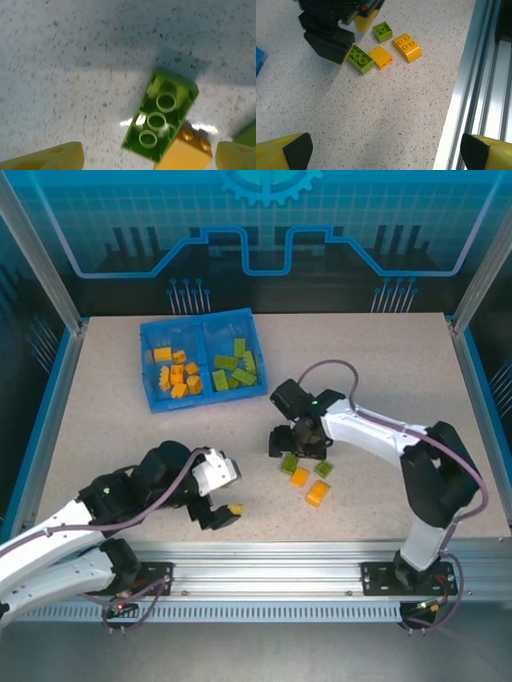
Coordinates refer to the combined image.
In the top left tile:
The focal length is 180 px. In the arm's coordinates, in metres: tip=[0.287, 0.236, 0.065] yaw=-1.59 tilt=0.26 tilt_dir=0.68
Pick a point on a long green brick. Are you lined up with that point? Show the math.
Long green brick: pixel (160, 121)
Where the gripper would land: (156, 123)
Error right in the image ≈ 0.002 m
Error up in the image ≈ 0.001 m
Image right, in the arm's axes = (cos(yaw), sin(yaw)) = (cos(-1.59), sin(-1.59)) = (-0.019, -1.000)
Image up, in the arm's axes = (-sin(yaw), cos(yaw)) = (1.000, -0.019)
Move = error right × image right + error up × image up = 0.002 × (-0.019, -1.000) + 0.001 × (1.000, -0.019) = (0.001, -0.002) m
New position = tip + move = (0.287, 0.236) + (0.001, -0.002) = (0.288, 0.234) m
Distance to move = √(0.001² + (-0.002)²) = 0.002 m
Lined up (within 0.02 m)? 0.002 < 0.02, so yes
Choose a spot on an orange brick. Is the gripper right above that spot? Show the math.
Orange brick: pixel (182, 164)
Where the gripper would land: (156, 123)
Error right in the image ≈ 0.019 m
Error up in the image ≈ -0.038 m
Image right, in the arm's axes = (cos(yaw), sin(yaw)) = (cos(-1.59), sin(-1.59)) = (-0.019, -1.000)
Image up, in the arm's axes = (-sin(yaw), cos(yaw)) = (1.000, -0.019)
Move = error right × image right + error up × image up = 0.019 × (-0.019, -1.000) + (-0.038) × (1.000, -0.019) = (-0.038, -0.018) m
New position = tip + move = (0.287, 0.236) + (-0.038, -0.018) = (0.249, 0.218) m
Distance to move = √((-0.038)² + (-0.018)²) = 0.042 m
Lined up (within 0.02 m)? 0.042 ≥ 0.02, so no
